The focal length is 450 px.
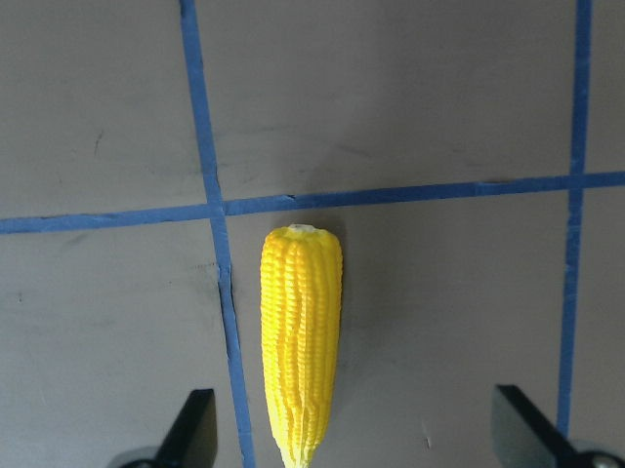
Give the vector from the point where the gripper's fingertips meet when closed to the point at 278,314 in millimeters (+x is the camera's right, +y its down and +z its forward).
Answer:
(-35, -9, 114)

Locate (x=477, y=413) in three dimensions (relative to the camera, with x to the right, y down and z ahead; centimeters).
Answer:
(12.0, 13.6, 33.9)

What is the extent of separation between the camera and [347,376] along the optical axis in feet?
1.090

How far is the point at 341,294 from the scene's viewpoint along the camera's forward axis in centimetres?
31.7

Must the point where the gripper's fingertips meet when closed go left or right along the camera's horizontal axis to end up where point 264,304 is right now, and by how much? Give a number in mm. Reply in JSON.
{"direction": "left", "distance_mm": 45}

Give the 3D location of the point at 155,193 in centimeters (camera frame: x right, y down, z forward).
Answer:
(-10.7, -2.6, 29.9)

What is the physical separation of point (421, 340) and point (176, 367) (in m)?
0.179

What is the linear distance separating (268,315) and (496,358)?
0.172 metres

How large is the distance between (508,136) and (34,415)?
1.296ft

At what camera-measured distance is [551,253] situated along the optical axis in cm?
30.8

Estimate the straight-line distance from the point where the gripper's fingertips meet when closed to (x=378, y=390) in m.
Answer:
0.187

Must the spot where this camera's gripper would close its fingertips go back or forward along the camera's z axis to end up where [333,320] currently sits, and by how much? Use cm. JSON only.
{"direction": "forward", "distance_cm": 12.2}

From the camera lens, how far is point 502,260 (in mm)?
309

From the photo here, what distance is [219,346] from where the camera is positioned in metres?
0.327

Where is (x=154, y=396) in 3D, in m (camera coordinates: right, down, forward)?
(-0.121, 0.122, 0.336)

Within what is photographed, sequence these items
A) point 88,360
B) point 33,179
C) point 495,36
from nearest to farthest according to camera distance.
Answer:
point 495,36 → point 33,179 → point 88,360

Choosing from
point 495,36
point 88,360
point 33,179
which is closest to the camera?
point 495,36

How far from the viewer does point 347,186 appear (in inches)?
11.71

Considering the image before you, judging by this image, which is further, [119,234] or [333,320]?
[119,234]

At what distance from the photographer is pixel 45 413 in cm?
34.0

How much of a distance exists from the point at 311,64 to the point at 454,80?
9.0 cm

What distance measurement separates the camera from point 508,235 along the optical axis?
0.305 meters

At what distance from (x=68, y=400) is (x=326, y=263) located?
0.229m

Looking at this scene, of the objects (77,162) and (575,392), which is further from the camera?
(575,392)

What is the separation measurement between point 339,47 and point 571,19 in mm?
142

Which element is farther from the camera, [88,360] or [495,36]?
[88,360]

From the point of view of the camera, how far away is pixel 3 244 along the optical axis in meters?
0.307
